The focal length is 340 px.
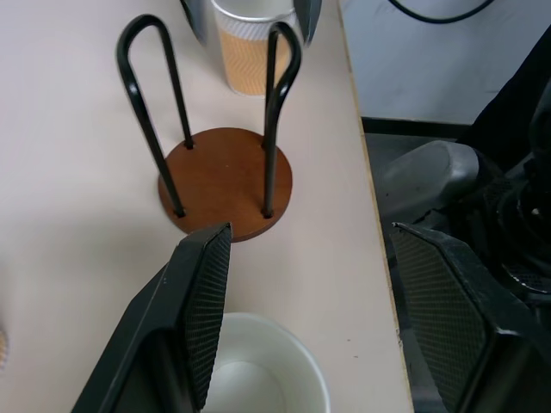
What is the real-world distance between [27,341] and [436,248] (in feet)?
0.819

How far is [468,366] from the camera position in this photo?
0.212 ft

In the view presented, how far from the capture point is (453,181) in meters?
0.429

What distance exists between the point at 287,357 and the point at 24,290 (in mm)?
189

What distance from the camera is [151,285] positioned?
7.0 cm

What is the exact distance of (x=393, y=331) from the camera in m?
0.230

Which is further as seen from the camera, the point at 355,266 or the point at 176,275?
the point at 355,266

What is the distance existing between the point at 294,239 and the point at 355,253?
4.7 centimetres

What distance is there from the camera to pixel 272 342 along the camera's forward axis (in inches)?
6.37

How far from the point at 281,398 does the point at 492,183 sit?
1.114ft

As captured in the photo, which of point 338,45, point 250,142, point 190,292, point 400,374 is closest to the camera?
point 190,292

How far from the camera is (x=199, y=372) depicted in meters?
0.071

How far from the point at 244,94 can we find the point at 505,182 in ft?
0.993

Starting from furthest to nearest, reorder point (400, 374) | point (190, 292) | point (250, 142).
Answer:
point (250, 142), point (400, 374), point (190, 292)

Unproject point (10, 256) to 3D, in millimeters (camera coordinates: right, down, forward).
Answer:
(-188, 35, 238)

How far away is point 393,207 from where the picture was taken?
502 mm

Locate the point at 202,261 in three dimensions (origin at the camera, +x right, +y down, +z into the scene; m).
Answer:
(-0.016, 0.012, 0.075)

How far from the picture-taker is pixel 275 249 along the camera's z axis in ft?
0.829

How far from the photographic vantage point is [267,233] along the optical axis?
0.258 metres

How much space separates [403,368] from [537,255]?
201 mm

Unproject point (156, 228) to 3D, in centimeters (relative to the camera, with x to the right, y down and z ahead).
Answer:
(-9.0, 1.6, 25.5)

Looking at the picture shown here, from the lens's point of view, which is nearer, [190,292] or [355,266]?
[190,292]
